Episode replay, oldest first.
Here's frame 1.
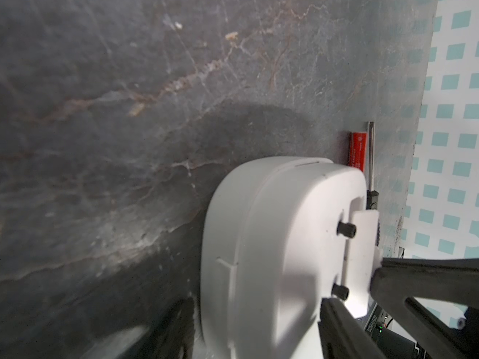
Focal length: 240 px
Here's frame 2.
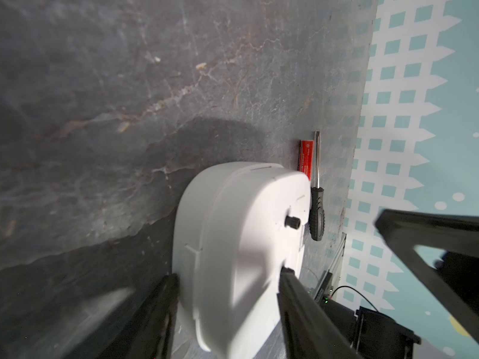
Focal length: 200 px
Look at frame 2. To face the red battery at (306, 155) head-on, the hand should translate 3.4in to the right and 0.3in up.
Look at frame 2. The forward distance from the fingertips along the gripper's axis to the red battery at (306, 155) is 5.3in.
